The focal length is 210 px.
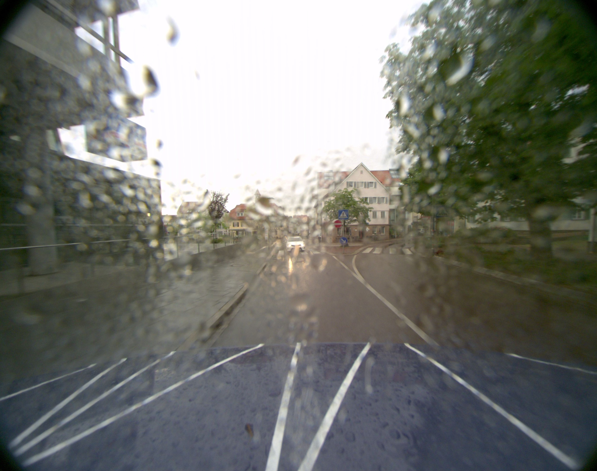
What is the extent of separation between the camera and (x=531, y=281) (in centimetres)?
607

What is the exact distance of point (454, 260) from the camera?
33.7 ft

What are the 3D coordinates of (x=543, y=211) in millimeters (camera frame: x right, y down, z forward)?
(9158, -978, 7867)

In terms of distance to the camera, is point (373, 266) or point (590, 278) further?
point (373, 266)

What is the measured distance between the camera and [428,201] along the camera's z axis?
1952 cm

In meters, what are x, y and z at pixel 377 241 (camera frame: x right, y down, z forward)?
(12.29, 0.51, 33.04)

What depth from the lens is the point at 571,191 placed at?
6774mm

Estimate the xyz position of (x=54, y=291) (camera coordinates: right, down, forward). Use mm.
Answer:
(-5527, 1200, 4726)

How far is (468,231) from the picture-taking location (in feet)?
80.7

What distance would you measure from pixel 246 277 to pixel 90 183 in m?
7.28

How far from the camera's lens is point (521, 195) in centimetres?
786

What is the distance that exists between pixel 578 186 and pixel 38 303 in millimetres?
14526

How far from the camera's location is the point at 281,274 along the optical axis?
924cm

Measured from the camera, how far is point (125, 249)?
11.7m

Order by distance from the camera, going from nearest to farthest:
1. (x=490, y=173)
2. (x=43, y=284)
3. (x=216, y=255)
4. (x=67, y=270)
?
(x=43, y=284), (x=67, y=270), (x=490, y=173), (x=216, y=255)

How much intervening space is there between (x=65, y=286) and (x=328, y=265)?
30.3ft

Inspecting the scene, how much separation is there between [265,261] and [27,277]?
31.8ft

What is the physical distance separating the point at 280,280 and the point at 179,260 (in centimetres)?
439

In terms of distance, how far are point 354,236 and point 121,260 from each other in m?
32.6

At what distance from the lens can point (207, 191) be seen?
801 inches

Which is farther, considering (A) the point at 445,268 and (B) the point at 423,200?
(B) the point at 423,200

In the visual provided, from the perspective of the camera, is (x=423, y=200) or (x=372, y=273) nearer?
(x=372, y=273)

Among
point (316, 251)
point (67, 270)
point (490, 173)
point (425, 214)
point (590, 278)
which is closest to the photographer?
point (590, 278)
